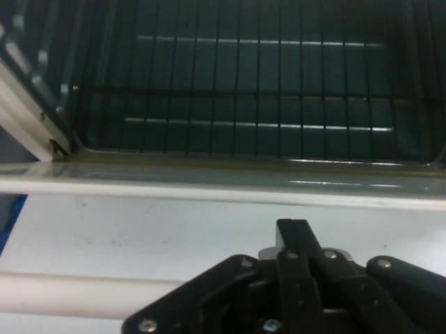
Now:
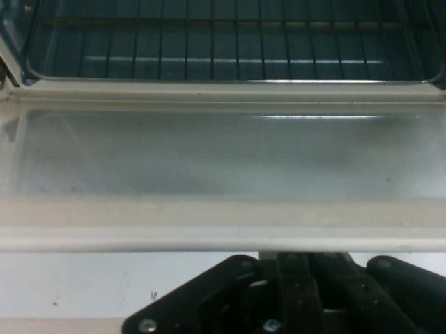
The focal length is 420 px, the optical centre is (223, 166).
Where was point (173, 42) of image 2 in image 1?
[200, 111]
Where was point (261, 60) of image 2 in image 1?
[277, 134]
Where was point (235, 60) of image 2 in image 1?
[254, 132]
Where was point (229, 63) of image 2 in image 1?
[248, 135]
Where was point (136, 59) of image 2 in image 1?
[167, 126]
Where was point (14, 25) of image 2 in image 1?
[64, 109]
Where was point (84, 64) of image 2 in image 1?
[122, 129]
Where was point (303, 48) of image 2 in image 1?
[316, 124]
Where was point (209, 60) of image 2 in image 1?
[230, 130]
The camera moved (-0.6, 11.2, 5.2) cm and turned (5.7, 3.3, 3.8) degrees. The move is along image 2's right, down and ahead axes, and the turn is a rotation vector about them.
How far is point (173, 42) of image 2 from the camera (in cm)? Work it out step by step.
In image 1: (200, 111)
Lens distortion: small
With the camera's turn undone = (200, 111) rotated by (-5.7, -3.3, -3.8) degrees = (174, 155)
Disparity in y = 155 - 42 = 113 px
Pixels from centre = 155 - 166 = -11 px
Depth = (focal length * move down - pixels from centre * move ahead) / disparity = (420 * 11.2 - (-11) * 5.2) / 113 = (4704 - (-57.2)) / 113 = 4761.2 / 113 = 42.1 cm
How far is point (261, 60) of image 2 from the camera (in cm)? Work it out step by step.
In image 1: (277, 134)
Lens distortion: small
With the camera's turn undone = (277, 134) rotated by (-5.7, -3.3, -3.8) degrees = (252, 173)
Disparity in y = 173 - 60 = 113 px
Pixels from centre = 173 - 166 = 7 px
Depth = (focal length * move down - pixels from centre * move ahead) / disparity = (420 * 11.2 - 7 * 5.2) / 113 = (4704 - 36.4) / 113 = 4667.6 / 113 = 41.3 cm
